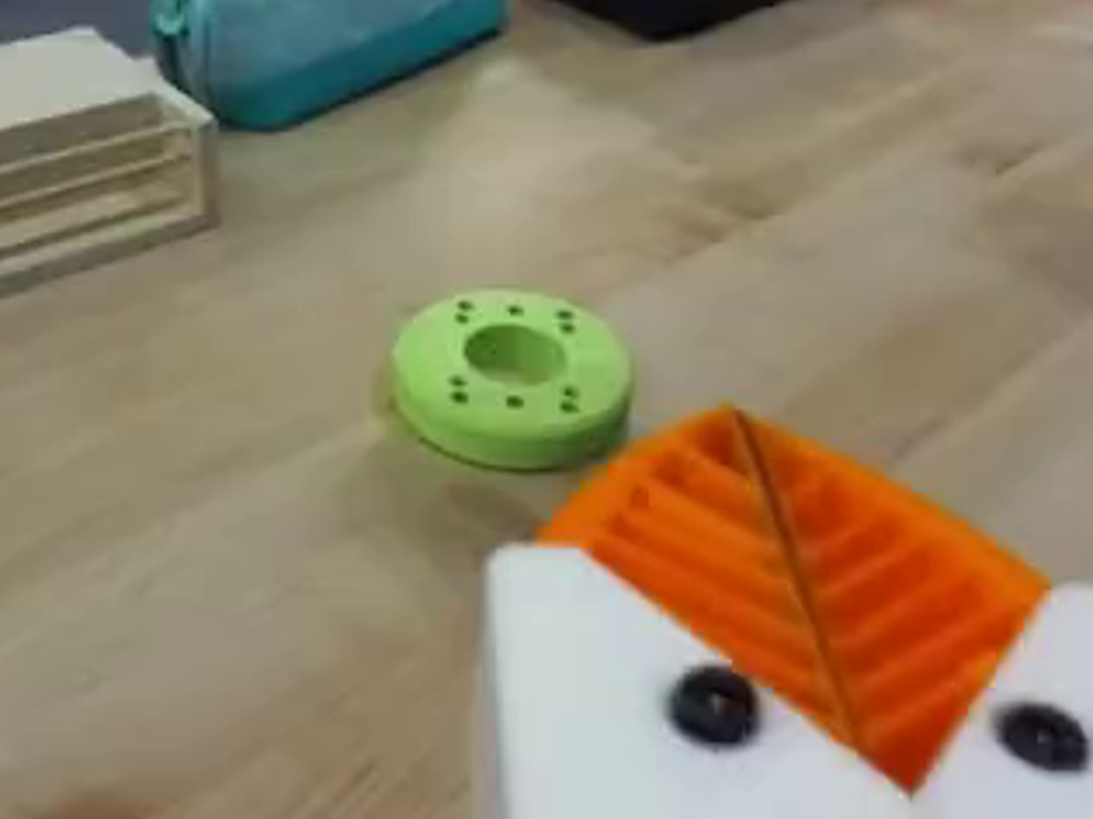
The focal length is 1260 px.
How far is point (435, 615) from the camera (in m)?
0.38
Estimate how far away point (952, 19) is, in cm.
83.3
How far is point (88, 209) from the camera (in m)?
0.53
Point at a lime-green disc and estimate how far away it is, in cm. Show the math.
Pixel: (515, 366)
Endpoints: (393, 380), (629, 380)
Size in the image = 629 − 393 = 236 px
Real size ≈ 8.5 cm
Distance from the camera = focal length × real size ÷ size in the image = 1260 × 8.5 ÷ 236 = 45.4 cm
